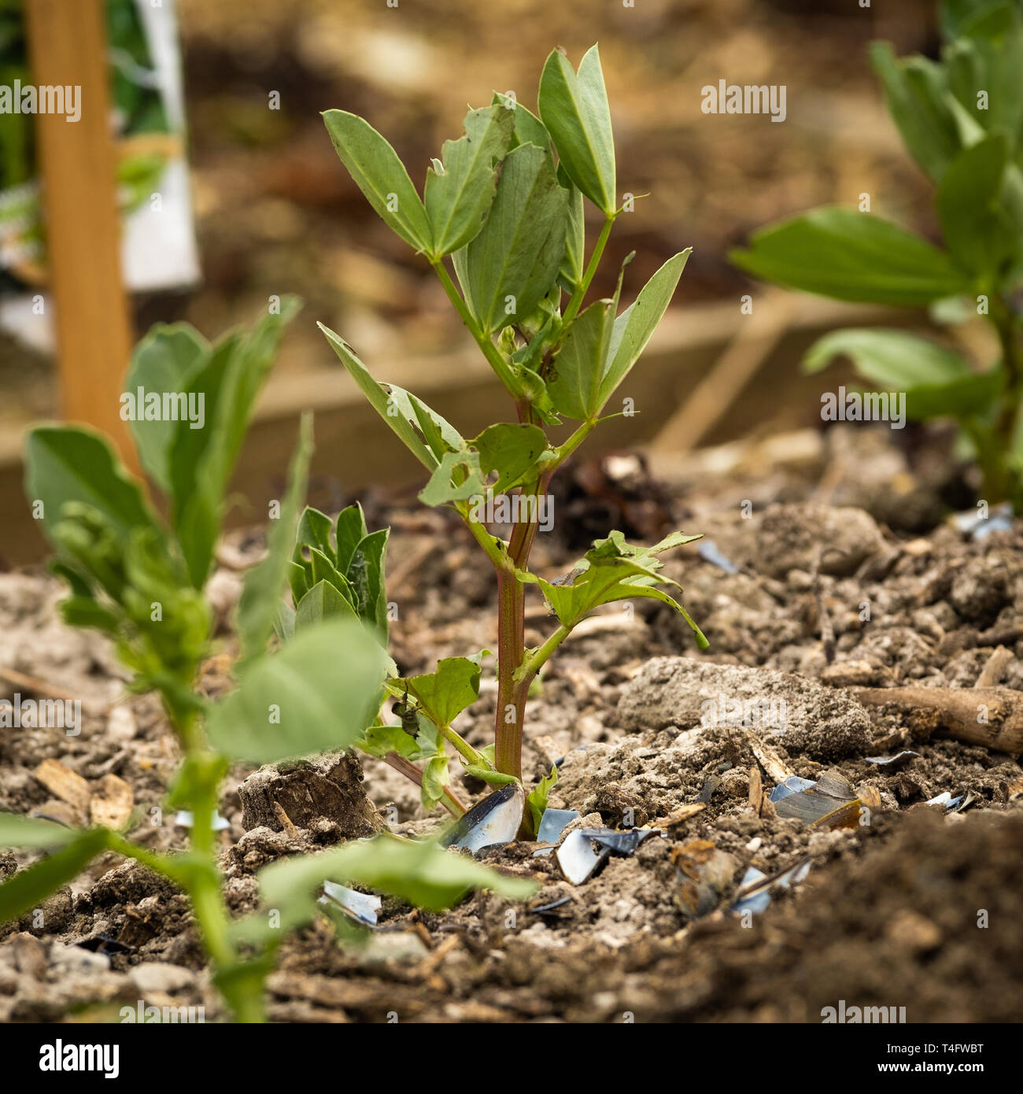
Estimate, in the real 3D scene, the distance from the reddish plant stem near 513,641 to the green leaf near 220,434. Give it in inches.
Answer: Around 5.0 inches.
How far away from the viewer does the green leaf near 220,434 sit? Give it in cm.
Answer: Around 34.3 centimeters.
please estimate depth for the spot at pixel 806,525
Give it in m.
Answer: Around 0.611 meters.
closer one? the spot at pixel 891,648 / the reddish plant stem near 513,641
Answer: The reddish plant stem near 513,641.
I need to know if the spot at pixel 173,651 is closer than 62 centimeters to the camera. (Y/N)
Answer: Y.
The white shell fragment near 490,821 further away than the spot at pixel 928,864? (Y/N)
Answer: Y.
